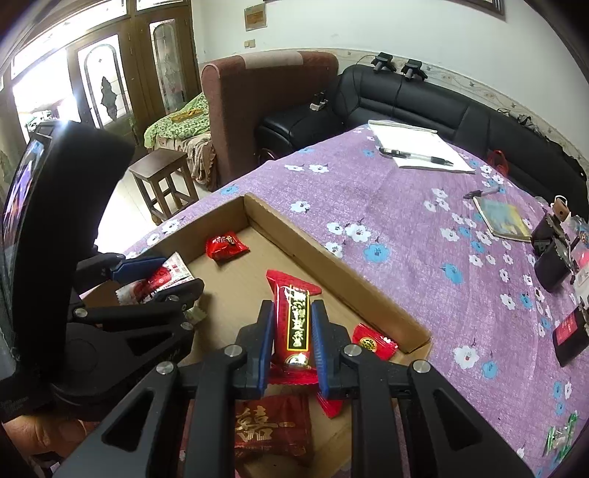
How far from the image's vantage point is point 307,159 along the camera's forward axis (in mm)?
315

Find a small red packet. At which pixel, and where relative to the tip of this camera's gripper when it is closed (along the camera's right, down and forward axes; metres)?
[224,244], offset (-0.062, -0.039, 0.066)

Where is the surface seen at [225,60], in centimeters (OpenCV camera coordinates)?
(-32.9, -91.2, 78.3)

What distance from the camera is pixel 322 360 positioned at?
73 mm

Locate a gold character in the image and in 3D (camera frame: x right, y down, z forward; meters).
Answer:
[270,426], at (-0.012, 0.100, 0.096)

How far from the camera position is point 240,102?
973 mm

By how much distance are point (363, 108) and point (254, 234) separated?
1.31m

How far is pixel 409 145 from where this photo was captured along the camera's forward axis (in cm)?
36.0

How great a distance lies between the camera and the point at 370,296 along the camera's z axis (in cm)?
14.2

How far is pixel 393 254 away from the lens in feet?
0.67

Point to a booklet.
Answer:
(504, 220)

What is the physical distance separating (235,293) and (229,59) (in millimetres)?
1171

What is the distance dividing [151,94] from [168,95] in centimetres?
26.2

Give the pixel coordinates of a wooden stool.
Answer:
[161, 176]

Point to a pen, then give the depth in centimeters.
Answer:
[415,156], 33.5 centimeters

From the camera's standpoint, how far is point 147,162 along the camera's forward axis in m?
1.03

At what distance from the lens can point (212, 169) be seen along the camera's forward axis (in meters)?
1.31

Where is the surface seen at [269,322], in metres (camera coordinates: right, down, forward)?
(-0.011, 0.034, 0.097)

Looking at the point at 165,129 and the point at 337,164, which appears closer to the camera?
the point at 337,164

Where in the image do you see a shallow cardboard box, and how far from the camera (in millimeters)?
(331,257), 158 millimeters

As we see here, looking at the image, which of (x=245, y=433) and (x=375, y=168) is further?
(x=375, y=168)

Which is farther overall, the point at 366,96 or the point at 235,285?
the point at 366,96
